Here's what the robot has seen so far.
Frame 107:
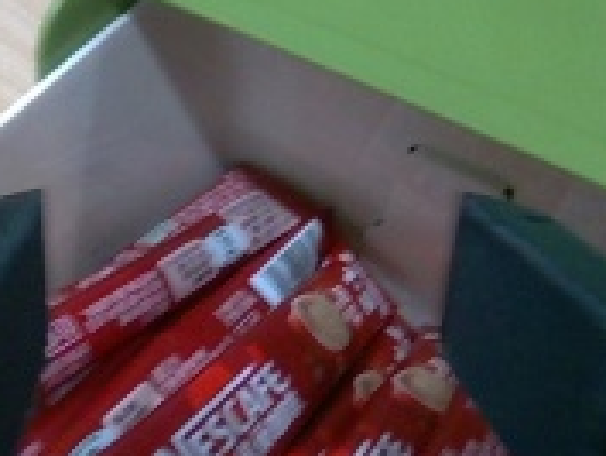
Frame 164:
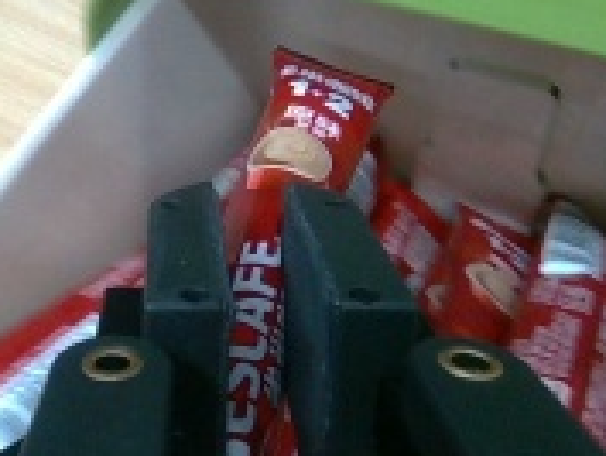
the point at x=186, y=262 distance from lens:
84 mm
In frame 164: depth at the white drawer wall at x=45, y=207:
142 mm
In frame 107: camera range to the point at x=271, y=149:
203 mm
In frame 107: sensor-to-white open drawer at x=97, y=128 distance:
152 mm
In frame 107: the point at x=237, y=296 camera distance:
172 mm
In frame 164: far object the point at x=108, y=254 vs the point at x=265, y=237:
the point at x=108, y=254
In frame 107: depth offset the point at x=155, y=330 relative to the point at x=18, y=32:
-170 mm
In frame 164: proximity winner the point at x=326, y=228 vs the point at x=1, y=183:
the point at x=326, y=228
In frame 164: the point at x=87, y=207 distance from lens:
155 mm
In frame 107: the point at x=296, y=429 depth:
147 mm
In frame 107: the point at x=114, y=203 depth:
172 mm
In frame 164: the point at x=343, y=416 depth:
80 mm
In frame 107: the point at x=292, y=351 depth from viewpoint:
158 mm
